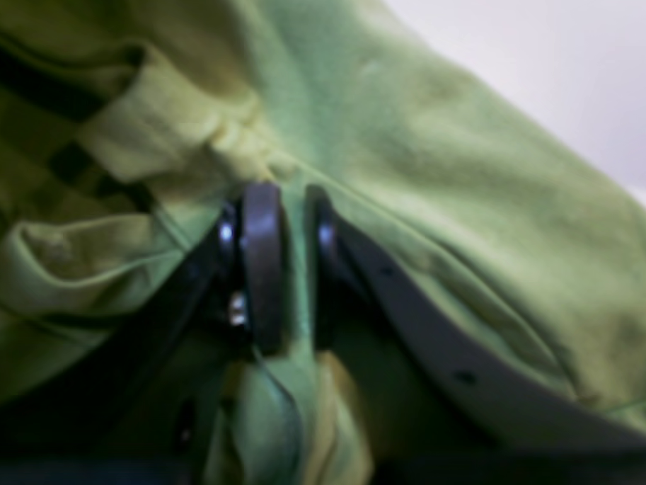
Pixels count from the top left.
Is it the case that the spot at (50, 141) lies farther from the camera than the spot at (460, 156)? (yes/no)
No.

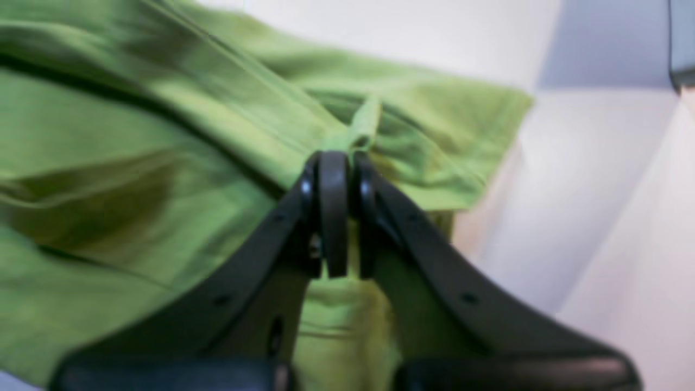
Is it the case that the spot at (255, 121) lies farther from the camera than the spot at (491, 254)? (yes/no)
No.

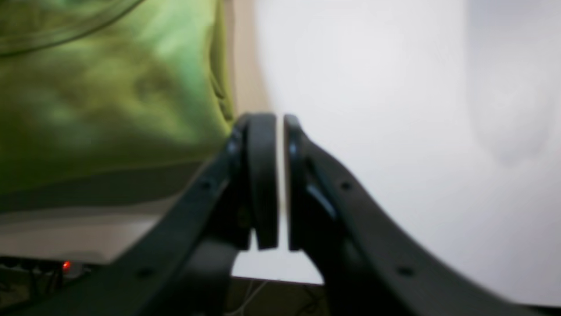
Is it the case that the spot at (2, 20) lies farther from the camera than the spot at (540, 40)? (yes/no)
No.

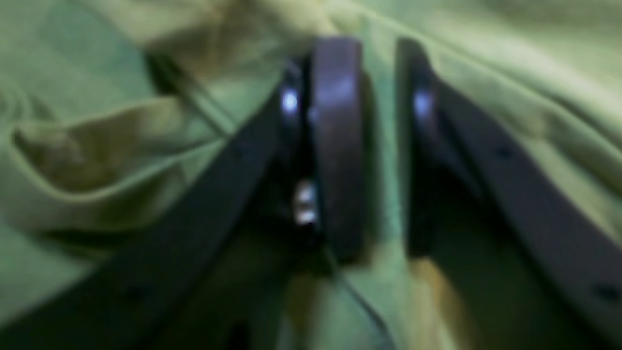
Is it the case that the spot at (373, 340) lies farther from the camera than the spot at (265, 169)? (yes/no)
Yes.

